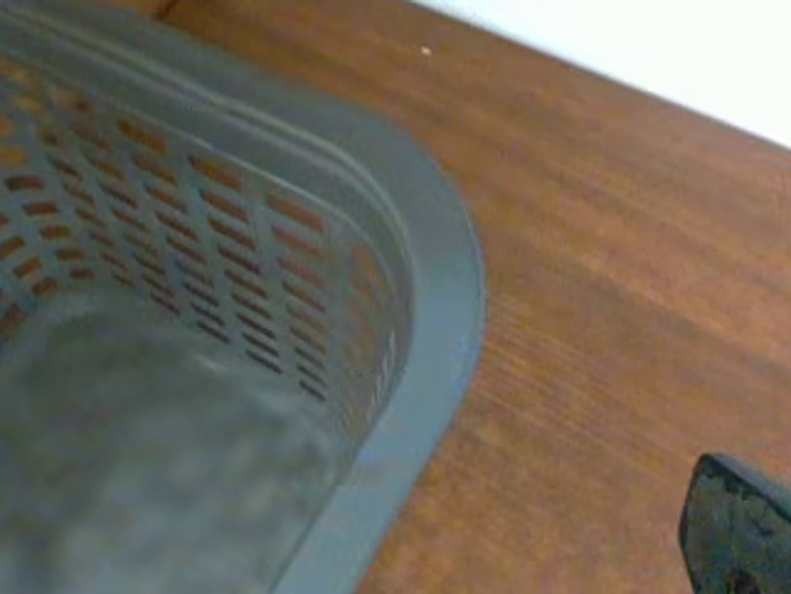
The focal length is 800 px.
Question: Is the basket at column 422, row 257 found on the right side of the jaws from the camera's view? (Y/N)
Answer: Y

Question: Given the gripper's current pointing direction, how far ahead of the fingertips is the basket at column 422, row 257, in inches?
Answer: 4.6 in

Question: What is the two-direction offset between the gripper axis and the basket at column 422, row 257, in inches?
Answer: right: 1.3 in; down: 1.2 in

